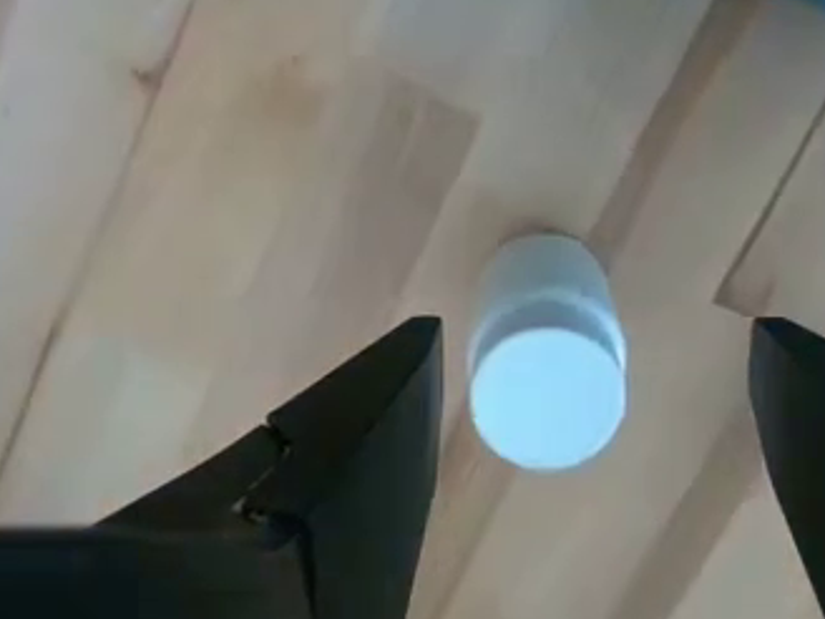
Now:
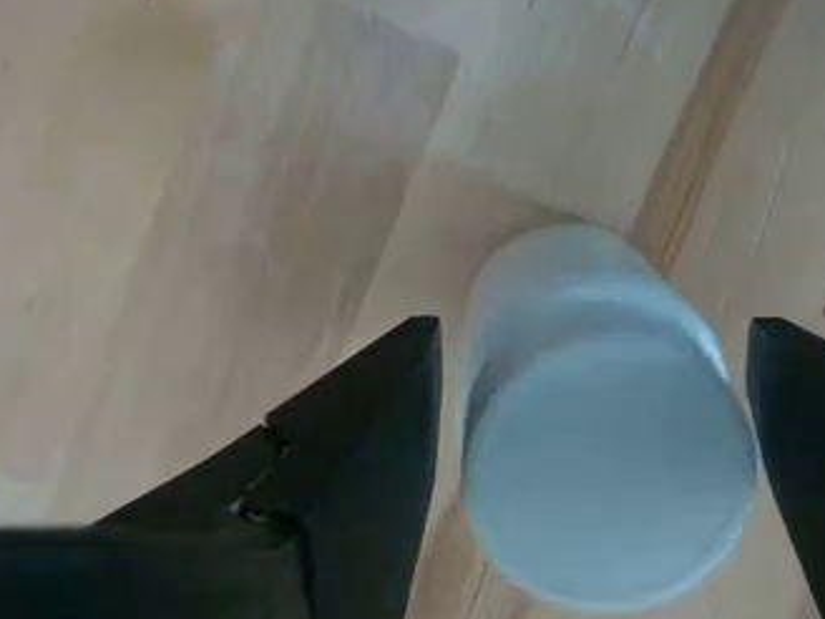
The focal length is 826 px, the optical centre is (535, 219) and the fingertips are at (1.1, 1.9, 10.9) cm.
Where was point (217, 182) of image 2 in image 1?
[322, 191]
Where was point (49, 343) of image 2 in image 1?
[209, 290]
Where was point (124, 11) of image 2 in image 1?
[264, 81]
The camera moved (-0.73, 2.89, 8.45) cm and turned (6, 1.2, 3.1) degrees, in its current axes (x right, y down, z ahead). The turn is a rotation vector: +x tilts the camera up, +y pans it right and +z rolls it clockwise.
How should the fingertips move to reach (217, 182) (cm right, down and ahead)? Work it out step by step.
In image 1: (322, 191)
Lens distortion: small
Without the rotation = (322, 191) rotated by (-6, -1.2, -3.1) degrees = (304, 290)
Shift in y = 290 - 182 = 108 px
Pixels from centre = 290 - 219 = 71 px
Depth = (focal length · move down - pixels from centre · move ahead) / shift = (826 · 2.89 - 71 · 8.45) / 108 = (2387.14 - 599.95) / 108 = 1787.19 / 108 = 16.5 cm
Right of the camera = (x - centre x) · depth / focal length = (217 - 535) · 16.5 / 826 = -6.4 cm
Down from the camera = (y - centre y) · depth / focal length = (182 - 219) · 16.5 / 826 = -0.7 cm
From the fingertips = (right, down, depth) - fingertips = (-6.4, -0.7, 16.5) - (1.1, 1.9, 10.9) = (-7.5, -2.6, 5.6) cm
Between the fingers? no
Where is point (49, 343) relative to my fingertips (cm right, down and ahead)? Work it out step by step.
In image 1: (209, 290)
Lens distortion: small
Without the rotation = (209, 290) rotated by (-6, -1.2, -3.1) degrees = (190, 398)
Shift in x = 190 - 49 = 141 px
Pixels from centre = 190 - 535 = -345 px
Depth = (focal length · move right - pixels from centre · move ahead) / shift = (826 · (-0.73) - (-345) · 8.45) / 141 = (-602.98 - (-2915.25)) / 141 = 2312.27 / 141 = 16.4 cm
Right of the camera = (x - centre x) · depth / focal length = (49 - 535) · 16.4 / 826 = -9.6 cm
Down from the camera = (y - centre y) · depth / focal length = (343 - 219) · 16.4 / 826 = 2.5 cm
From the fingertips = (right, down, depth) - fingertips = (-9.6, 2.5, 16.4) - (1.1, 1.9, 10.9) = (-10.7, 0.6, 5.5) cm
Between the fingers? no
